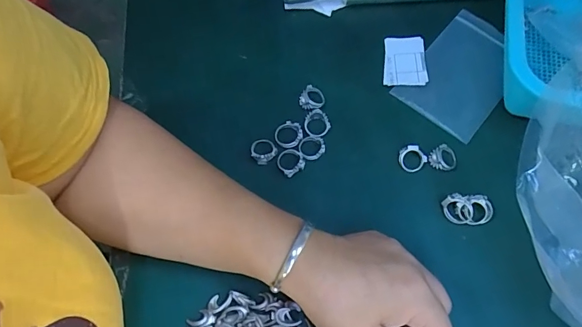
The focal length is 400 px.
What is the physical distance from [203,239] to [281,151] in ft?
0.373

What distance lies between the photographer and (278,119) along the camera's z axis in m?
0.350

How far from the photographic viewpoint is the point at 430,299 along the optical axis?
0.250 metres

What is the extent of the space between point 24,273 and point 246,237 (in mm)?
117

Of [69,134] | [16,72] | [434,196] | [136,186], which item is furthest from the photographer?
[434,196]

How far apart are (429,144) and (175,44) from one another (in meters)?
0.268

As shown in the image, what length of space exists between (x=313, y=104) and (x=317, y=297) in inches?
6.91

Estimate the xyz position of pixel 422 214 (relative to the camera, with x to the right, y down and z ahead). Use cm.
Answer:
(10.5, 4.1, 32.3)

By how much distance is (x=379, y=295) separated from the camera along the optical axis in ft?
0.787

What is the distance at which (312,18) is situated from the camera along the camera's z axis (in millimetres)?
403

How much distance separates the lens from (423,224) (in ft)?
1.049

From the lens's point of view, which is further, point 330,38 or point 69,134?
point 330,38

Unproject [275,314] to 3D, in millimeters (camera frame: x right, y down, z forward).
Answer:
(-11, 107, 286)

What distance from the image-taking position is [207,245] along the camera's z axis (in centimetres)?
26.6

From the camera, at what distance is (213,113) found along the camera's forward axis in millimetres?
367

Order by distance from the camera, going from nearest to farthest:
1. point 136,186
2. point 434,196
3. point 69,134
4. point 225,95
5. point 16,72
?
point 16,72 < point 69,134 < point 136,186 < point 434,196 < point 225,95

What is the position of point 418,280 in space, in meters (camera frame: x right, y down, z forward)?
(0.077, 0.071, 0.246)

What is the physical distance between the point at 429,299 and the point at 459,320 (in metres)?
0.067

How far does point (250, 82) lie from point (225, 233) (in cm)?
17.0

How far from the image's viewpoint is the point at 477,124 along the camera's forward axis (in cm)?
35.0

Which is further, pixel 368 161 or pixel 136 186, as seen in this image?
pixel 368 161

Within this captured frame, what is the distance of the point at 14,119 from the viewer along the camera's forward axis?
0.624 ft

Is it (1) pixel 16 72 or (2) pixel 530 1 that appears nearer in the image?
(1) pixel 16 72
